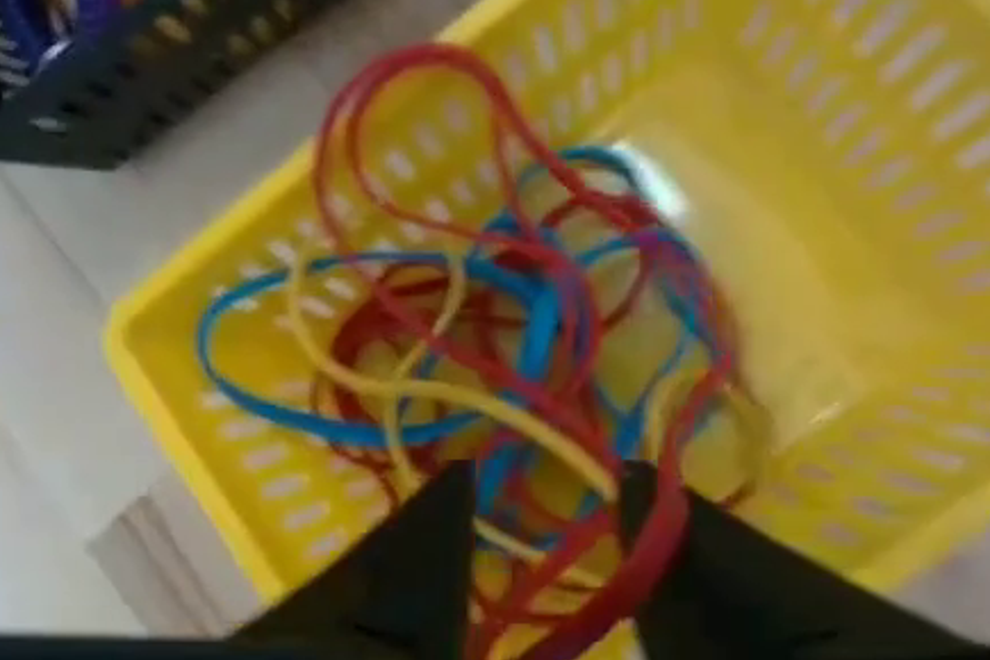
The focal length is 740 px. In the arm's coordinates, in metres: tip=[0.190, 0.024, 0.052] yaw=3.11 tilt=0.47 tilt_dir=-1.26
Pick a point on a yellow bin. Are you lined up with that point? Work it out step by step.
Yellow bin: at (938, 210)
Where the gripper would land: (562, 472)
Gap right in the picture: about 0.073 m
Gap up in the picture: about 0.051 m
Picture right, in the arm's axes = (cos(yaw), sin(yaw)) = (cos(3.11), sin(3.11)) = (-1.000, 0.032)
Picture up, in the arm's axes = (-sin(yaw), cos(yaw)) = (-0.032, -1.000)
Move = gap right * picture right + gap up * picture up = 0.073 * (-1.000, 0.032) + 0.051 * (-0.032, -1.000) = (-0.075, -0.049) m
Goal = tip + move = (0.190, 0.024) + (-0.075, -0.049) = (0.115, -0.025) m
Length of the move = sqrt((-0.075)^2 + (-0.049)^2) = 0.090 m
Lined up (within 0.02 m)? 0.090 >= 0.02, so no
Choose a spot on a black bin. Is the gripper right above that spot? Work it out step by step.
Black bin: at (23, 119)
Where the gripper would land: (562, 472)
Gap right in the picture: about -0.102 m
Gap up in the picture: about 0.068 m
Picture right, in the arm's axes = (cos(yaw), sin(yaw)) = (cos(3.11), sin(3.11)) = (-1.000, 0.032)
Picture up, in the arm's axes = (-sin(yaw), cos(yaw)) = (-0.032, -1.000)
Move = gap right * picture right + gap up * picture up = -0.102 * (-1.000, 0.032) + 0.068 * (-0.032, -1.000) = (0.100, -0.071) m
Goal = tip + move = (0.190, 0.024) + (0.100, -0.071) = (0.290, -0.047) m
Length of the move = sqrt(0.100^2 + (-0.071)^2) = 0.123 m
Lined up (within 0.02 m)? 0.123 >= 0.02, so no
